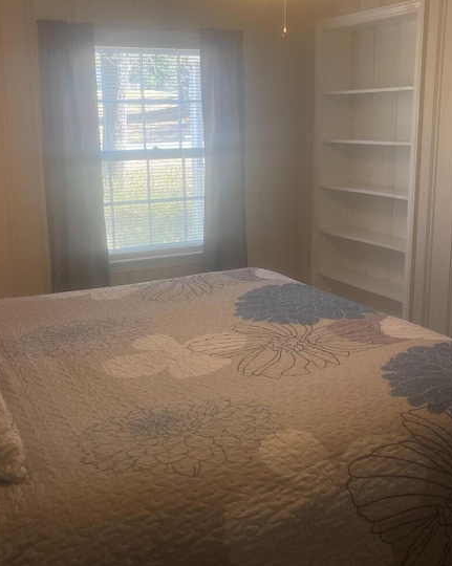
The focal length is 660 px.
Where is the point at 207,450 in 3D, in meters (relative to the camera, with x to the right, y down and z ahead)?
(-0.04, 0.38, 1.47)

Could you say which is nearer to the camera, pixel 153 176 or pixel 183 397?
pixel 183 397

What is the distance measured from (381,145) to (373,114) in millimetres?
282

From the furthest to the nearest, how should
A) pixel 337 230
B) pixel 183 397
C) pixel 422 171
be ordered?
pixel 337 230
pixel 422 171
pixel 183 397

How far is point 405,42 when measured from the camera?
3.86m

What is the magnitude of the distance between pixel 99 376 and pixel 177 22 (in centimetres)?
280

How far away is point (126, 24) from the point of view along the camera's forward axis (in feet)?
12.7

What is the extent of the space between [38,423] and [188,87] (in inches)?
119

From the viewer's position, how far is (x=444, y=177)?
3.51 metres

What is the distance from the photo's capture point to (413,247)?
12.3ft

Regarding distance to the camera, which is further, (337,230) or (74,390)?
(337,230)

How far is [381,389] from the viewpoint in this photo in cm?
176

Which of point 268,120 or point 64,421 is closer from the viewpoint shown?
point 64,421

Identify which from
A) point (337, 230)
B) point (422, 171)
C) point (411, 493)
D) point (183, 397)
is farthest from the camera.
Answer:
point (337, 230)

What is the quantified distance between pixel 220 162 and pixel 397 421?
286 cm

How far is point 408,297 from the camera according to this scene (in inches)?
150

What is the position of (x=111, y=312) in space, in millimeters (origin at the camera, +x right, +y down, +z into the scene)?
(-455, 119, 2603)

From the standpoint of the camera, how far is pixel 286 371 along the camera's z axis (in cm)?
193

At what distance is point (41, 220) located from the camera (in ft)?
12.6

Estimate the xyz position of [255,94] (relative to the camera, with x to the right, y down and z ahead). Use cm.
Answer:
(19, -124, 435)

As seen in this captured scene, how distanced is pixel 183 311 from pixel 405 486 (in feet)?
4.24

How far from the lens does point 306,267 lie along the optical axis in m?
4.64

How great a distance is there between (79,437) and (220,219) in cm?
284
